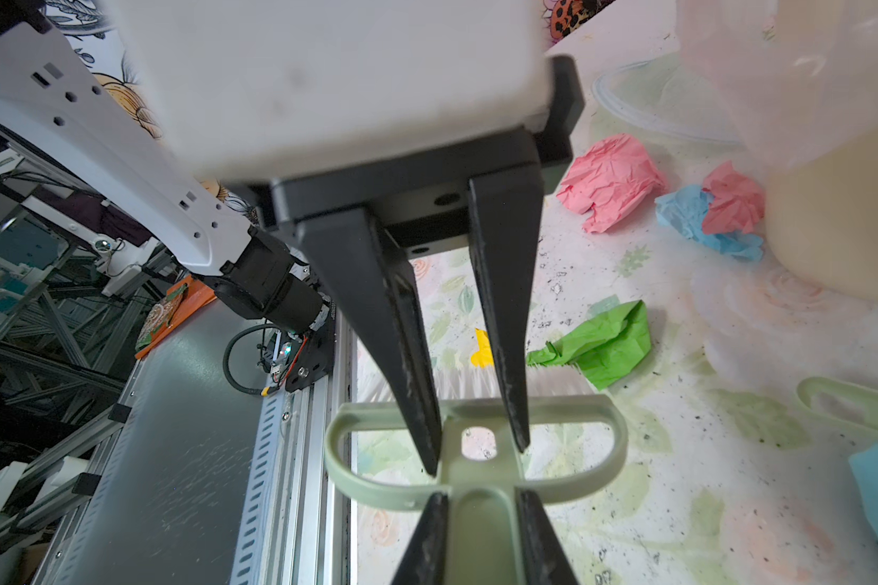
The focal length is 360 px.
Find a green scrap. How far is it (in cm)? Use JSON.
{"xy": [607, 345], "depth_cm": 26.9}
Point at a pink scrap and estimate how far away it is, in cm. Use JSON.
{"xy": [611, 177], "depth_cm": 33.2}
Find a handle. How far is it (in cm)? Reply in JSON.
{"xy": [876, 419], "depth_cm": 17.2}
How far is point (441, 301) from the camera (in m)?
0.402
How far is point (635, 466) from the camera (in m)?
0.232
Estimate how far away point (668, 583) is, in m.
0.196
